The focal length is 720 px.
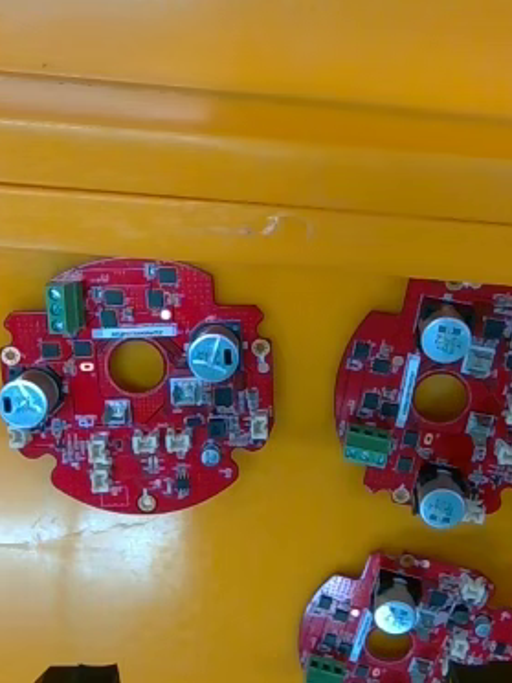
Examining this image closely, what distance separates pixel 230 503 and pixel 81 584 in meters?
0.071

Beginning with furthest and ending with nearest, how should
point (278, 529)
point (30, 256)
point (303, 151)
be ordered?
1. point (278, 529)
2. point (30, 256)
3. point (303, 151)

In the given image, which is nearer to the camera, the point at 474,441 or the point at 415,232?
the point at 415,232

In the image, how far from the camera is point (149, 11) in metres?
0.213

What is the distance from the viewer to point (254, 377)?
24.7 cm

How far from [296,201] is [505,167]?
0.049m

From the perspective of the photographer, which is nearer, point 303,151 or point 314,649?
point 303,151

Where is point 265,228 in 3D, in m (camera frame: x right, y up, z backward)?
(0.002, 0.027, -0.171)

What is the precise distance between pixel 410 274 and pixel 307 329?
7.7cm

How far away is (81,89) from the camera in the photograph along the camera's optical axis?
0.714 feet

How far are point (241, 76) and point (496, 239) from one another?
9.6cm

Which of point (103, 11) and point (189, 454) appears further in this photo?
point (189, 454)

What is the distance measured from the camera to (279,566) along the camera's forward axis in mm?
288

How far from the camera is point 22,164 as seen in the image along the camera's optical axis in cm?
16.6

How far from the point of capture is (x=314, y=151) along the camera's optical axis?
0.541ft

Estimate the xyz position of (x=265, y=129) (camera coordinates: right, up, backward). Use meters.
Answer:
(0.002, 0.053, -0.180)

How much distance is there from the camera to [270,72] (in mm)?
219

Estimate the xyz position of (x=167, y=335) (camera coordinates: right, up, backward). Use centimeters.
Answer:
(-2.9, 0.2, -24.5)

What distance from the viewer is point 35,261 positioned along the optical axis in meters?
0.241

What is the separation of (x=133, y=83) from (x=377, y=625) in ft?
0.742

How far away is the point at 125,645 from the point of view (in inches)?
11.96

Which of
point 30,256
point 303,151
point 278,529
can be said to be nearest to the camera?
point 303,151

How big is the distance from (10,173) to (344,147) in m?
0.076
